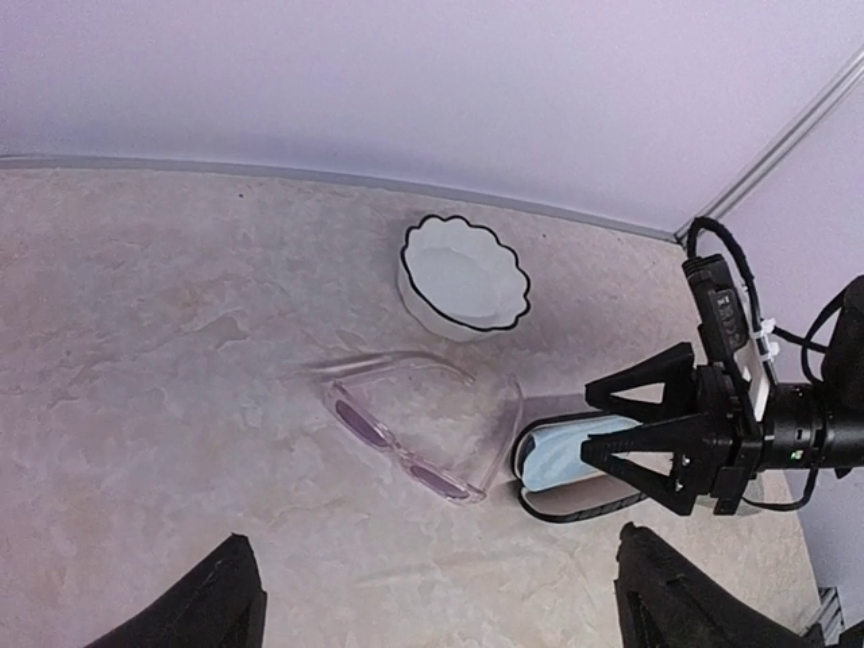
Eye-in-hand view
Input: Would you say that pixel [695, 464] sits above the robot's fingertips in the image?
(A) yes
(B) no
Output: (A) yes
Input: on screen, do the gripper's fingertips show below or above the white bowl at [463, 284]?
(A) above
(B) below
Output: (B) below
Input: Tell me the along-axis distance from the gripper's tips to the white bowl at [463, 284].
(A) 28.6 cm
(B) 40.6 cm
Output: (B) 40.6 cm
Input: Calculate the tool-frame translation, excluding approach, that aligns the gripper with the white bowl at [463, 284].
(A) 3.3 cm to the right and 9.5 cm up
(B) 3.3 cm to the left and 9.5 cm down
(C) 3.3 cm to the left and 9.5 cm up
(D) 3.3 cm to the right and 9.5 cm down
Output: (D) 3.3 cm to the right and 9.5 cm down
